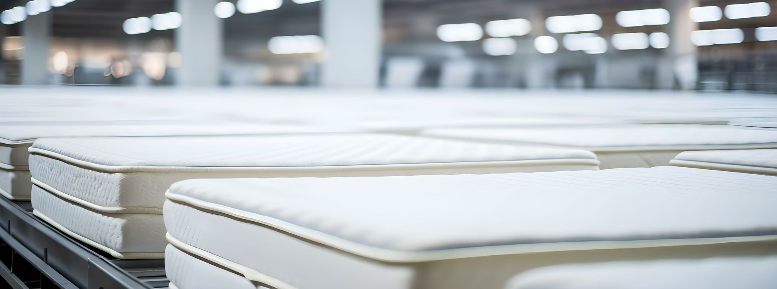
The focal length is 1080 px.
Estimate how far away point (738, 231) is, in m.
2.150
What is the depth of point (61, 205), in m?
3.161
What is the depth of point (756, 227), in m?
2.163
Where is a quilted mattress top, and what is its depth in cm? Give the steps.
Location: (287, 149)
Opposite edges: (30, 149), (593, 157)
Span in pixels = sqrt((593 - 30)**2 + (157 - 149)**2) = 563 px
True span ~ 172.4 cm
Depth = focal length * true span / span in pixels = 1080 * 172.4 / 563 = 330.7 cm
